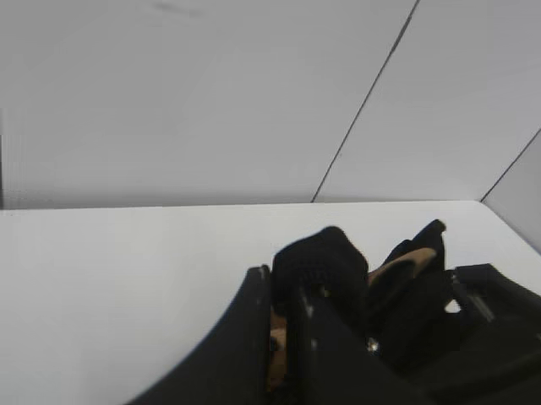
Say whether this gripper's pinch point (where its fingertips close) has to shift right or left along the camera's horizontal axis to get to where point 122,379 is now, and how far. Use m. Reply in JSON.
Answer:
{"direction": "left", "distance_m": 0.118}

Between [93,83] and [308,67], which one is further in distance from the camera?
[308,67]

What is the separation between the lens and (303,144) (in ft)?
1.82

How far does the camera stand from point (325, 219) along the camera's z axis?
587mm

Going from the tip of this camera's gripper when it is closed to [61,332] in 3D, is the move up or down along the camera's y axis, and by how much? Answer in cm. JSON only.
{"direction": "down", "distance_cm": 8.6}

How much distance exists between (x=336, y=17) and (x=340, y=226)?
0.28 meters

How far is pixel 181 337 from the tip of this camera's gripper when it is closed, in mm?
286

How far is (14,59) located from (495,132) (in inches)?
26.56

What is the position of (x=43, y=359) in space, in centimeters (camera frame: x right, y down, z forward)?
(-17.4, 13.2, 32.2)

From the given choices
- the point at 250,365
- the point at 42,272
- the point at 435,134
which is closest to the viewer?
the point at 250,365

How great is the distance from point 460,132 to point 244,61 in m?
0.39

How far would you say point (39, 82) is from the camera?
1.246ft

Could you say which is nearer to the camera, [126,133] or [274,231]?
[126,133]

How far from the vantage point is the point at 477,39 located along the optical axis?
0.54m

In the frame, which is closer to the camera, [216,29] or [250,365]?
[250,365]

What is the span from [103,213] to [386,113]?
1.258 feet

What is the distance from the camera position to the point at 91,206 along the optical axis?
0.49m

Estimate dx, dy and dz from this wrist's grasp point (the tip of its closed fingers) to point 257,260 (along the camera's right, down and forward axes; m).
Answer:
(-0.017, 0.051, 0.359)

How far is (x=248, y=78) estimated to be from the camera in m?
0.46

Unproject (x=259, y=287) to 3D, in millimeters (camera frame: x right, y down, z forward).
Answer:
(-3, 24, 102)

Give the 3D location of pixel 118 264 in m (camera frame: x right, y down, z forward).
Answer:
(-0.150, 0.075, 0.413)

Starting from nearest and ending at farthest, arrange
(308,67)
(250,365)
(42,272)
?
(250,365), (42,272), (308,67)

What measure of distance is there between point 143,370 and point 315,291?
0.29 meters

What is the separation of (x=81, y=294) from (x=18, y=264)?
2.53 inches

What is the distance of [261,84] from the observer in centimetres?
46.9

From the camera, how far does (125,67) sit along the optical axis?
39.9 cm

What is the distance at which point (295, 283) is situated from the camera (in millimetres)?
105
